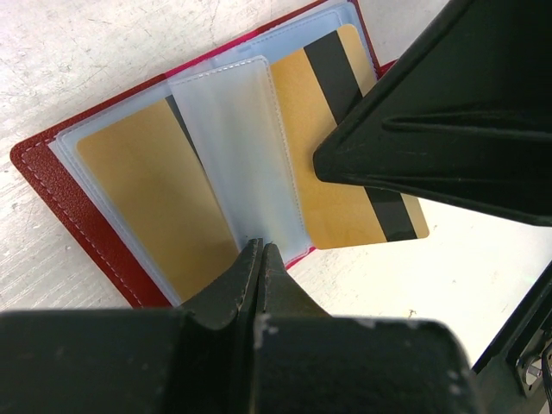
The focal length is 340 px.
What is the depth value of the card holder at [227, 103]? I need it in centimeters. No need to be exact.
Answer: That's 13 cm.
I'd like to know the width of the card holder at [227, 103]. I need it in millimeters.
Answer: Around 35 mm across.
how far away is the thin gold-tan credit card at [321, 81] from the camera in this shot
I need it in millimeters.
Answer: It's roughly 117 mm from the lens.
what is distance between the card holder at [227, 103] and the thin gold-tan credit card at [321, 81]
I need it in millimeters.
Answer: 38 mm or so.
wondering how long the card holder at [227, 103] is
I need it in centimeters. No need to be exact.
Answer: Somewhere around 7 cm.
